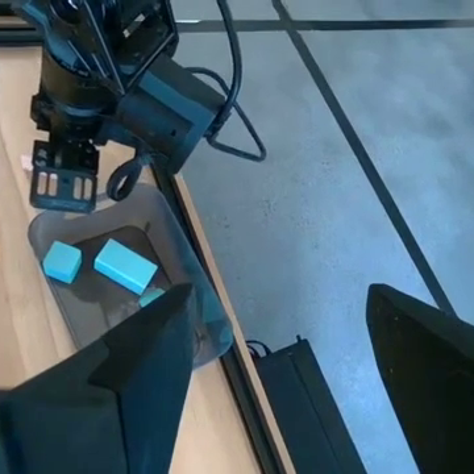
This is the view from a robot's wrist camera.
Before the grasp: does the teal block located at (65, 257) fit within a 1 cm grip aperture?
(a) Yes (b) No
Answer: (b) No
